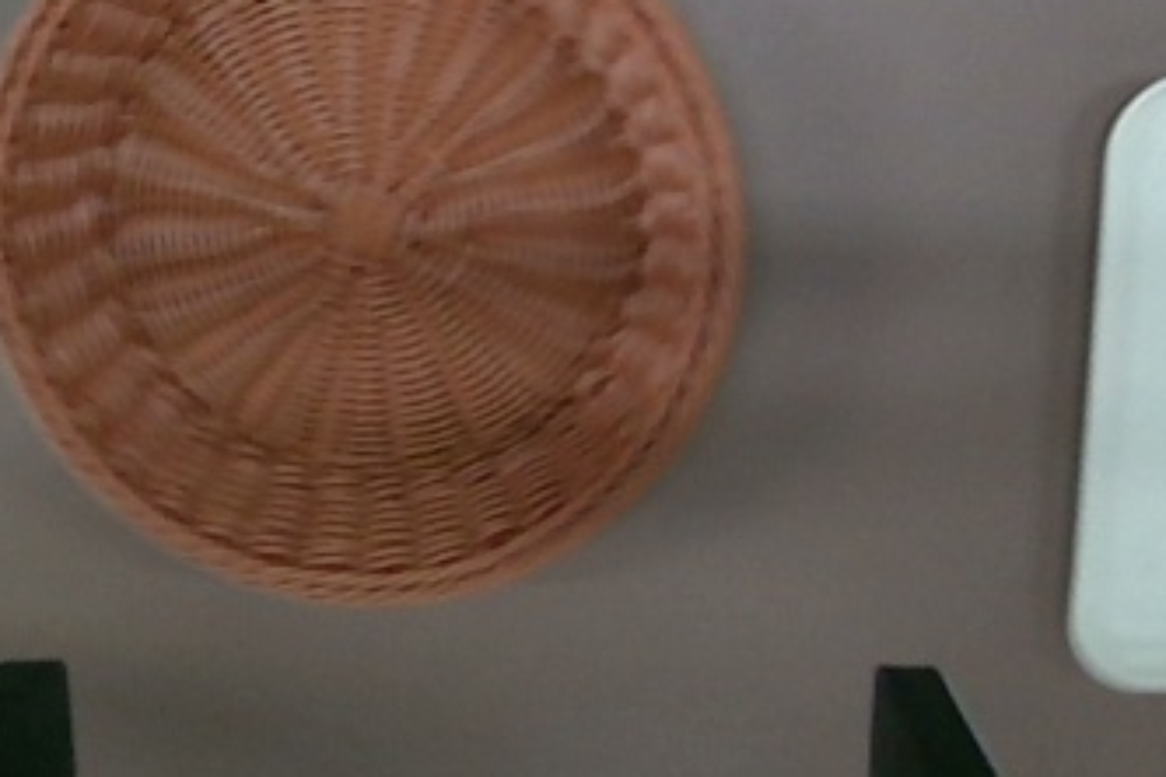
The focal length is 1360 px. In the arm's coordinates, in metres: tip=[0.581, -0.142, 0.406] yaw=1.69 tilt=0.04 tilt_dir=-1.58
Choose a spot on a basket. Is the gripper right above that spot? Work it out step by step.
Basket: pixel (358, 215)
Going straight down, the gripper lands at: (586, 224)
Gap right in the image ≈ -0.092 m
Gap up in the image ≈ 0.005 m
Image right, in the arm's axes = (cos(yaw), sin(yaw)) = (cos(1.69), sin(1.69)) = (-0.119, 0.993)
Image up, in the arm's axes = (-sin(yaw), cos(yaw)) = (-0.993, -0.119)
Move = gap right × image right + gap up × image up = -0.092 × (-0.119, 0.993) + 0.005 × (-0.993, -0.119) = (0.006, -0.092) m
Goal = tip + move = (0.581, -0.142) + (0.006, -0.092) = (0.587, -0.234) m
Length of the move = √(0.006² + (-0.092)²) = 0.092 m
Lined up (within 0.02 m)? 0.092 ≥ 0.02, so no
